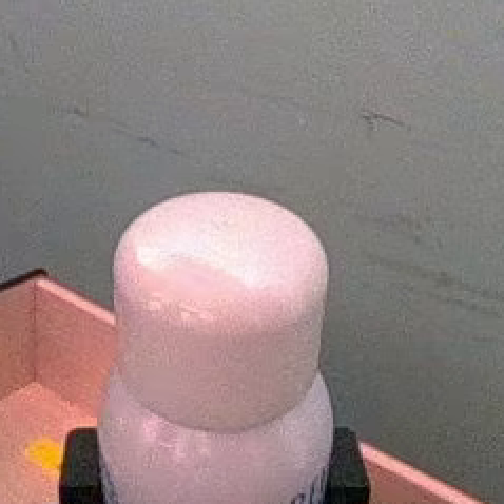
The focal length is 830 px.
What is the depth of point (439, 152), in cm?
32.1
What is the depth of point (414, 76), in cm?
31.8
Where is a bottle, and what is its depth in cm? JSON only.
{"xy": [216, 408], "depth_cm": 12.5}
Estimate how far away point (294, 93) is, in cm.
35.6
